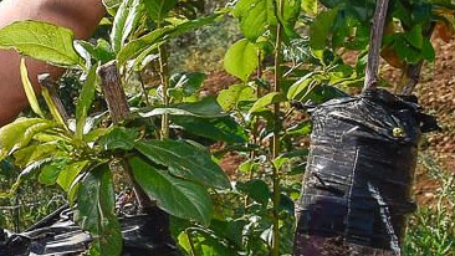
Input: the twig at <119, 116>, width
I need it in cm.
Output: Around 1.1 centimetres.
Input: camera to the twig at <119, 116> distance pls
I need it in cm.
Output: Around 68.6 centimetres.
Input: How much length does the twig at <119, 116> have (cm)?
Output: Around 8.6 centimetres.
